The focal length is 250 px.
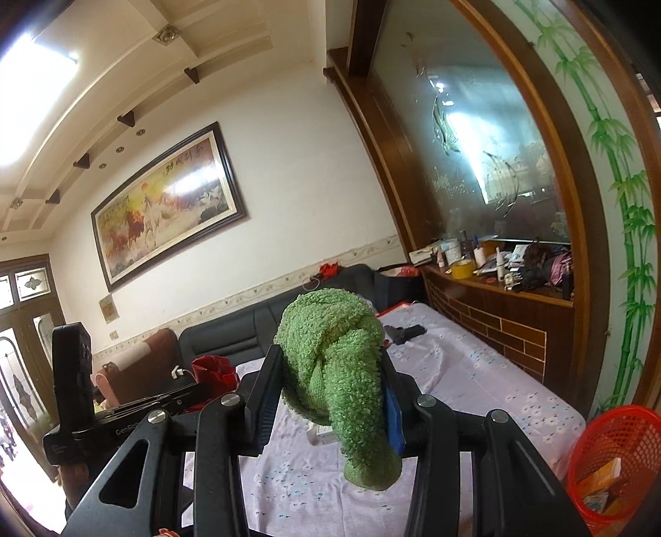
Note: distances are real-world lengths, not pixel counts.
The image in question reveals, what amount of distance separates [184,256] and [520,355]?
2.51 m

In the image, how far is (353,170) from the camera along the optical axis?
1975 millimetres

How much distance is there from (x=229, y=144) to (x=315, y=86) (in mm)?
965

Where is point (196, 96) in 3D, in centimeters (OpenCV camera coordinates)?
(-134.3, -195.2, 181.6)

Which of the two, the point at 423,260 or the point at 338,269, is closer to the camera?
the point at 423,260

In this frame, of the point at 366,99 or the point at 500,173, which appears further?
the point at 366,99

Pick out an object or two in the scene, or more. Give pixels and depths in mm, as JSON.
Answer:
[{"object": "knotted green towel", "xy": [335, 372], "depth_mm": 102}]

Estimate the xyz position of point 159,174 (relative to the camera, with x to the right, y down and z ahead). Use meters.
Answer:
(-1.659, -1.109, 1.954)

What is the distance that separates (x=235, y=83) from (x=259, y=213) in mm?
1465

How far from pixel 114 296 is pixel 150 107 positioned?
2.16 metres

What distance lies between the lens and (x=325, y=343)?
112 millimetres

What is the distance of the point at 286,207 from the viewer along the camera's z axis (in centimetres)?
204.4

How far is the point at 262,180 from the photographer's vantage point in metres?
2.00

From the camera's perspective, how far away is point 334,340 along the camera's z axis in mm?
114

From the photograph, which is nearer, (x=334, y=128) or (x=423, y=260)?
(x=423, y=260)

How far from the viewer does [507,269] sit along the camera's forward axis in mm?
670

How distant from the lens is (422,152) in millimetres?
1187

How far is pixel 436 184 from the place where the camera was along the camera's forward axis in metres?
1.20
